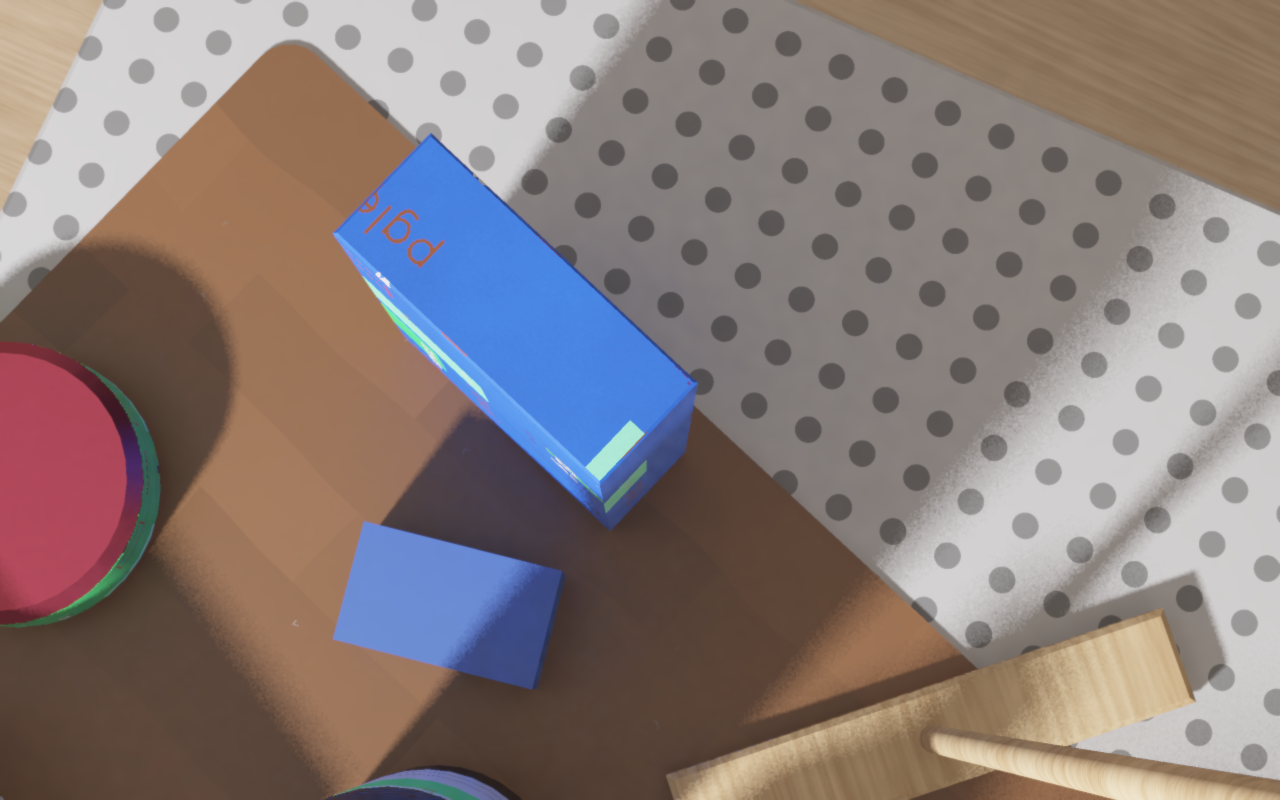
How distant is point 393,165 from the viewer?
76.3 centimetres

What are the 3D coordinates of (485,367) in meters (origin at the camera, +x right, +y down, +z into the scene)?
(-0.037, -0.008, 0.575)

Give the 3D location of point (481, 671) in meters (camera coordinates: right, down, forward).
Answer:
(-0.047, 0.080, 0.710)

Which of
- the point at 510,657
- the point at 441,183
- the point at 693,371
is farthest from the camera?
the point at 693,371

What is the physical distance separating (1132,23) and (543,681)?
103.1cm

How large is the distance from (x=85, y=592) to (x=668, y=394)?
0.23 metres

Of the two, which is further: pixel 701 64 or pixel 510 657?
pixel 701 64

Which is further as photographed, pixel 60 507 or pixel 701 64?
pixel 701 64

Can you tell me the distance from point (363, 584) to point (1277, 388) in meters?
0.29

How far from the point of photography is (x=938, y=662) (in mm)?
744

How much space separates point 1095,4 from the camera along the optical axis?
164.7 cm

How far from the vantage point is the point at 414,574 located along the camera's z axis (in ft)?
2.34

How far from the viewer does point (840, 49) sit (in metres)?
0.77

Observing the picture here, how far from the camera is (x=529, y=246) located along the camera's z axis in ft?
1.90

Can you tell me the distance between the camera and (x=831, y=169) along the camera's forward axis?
764 millimetres

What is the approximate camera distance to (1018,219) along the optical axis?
30.01 inches

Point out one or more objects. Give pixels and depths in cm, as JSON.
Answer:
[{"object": "box", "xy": [521, 331], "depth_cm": 57.6}]

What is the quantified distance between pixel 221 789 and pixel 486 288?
237 mm
